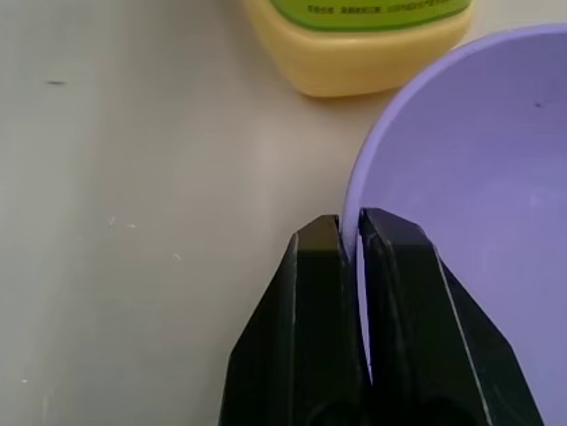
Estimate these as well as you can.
- Measure how far the surface at (199, 162) and the surface at (323, 230) are from each other.
A: 0.088m B: 0.045m
- A: 0.088m
- How far from the camera would you say the surface at (101, 103) is?
A: 0.371m B: 0.174m
- B: 0.174m
- Which of the surface at (535, 162) and the surface at (230, 144) is at the front, depth-wise?
A: the surface at (535, 162) B: the surface at (230, 144)
- A: the surface at (535, 162)
